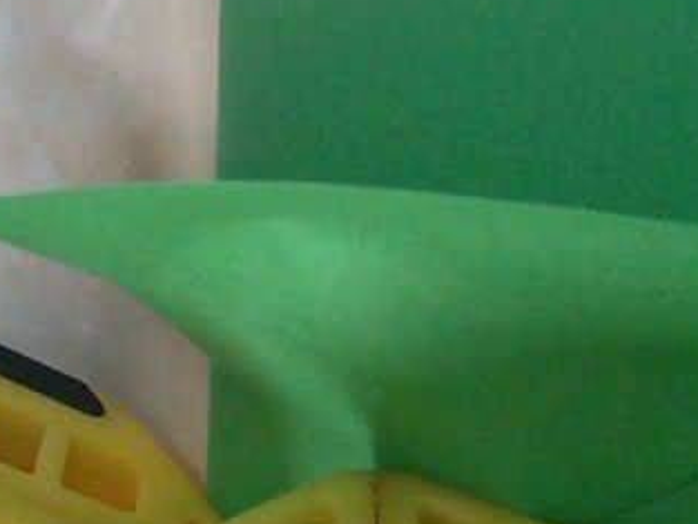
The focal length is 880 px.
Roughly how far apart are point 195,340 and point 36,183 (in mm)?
46

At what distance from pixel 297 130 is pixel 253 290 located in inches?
0.73

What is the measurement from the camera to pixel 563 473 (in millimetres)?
79

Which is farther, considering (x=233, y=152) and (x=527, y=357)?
(x=233, y=152)

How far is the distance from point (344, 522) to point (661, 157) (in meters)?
0.042

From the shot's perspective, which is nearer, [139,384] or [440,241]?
[440,241]

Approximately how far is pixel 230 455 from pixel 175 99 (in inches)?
1.82

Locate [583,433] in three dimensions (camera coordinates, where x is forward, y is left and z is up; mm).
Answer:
(77, -20, -15)

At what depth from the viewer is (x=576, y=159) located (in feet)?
0.248

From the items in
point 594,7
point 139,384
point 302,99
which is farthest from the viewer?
point 139,384

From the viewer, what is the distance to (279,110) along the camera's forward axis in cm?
9.9

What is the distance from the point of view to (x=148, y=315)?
12.3 centimetres

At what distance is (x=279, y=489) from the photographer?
109 mm

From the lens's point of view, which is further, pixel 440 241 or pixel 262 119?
pixel 262 119

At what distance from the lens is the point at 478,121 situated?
8.2cm

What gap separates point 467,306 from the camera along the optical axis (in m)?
0.079

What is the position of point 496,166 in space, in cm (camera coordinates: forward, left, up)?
(8.1, -1.4, 0.9)

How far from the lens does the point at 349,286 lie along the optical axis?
0.284 ft

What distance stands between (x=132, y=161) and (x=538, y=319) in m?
0.067

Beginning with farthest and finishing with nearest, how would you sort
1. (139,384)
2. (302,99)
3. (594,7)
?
1. (139,384)
2. (302,99)
3. (594,7)

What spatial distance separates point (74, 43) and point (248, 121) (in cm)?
3.9

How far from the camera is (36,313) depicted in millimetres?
146

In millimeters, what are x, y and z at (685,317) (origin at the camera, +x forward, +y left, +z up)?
(67, -26, -4)
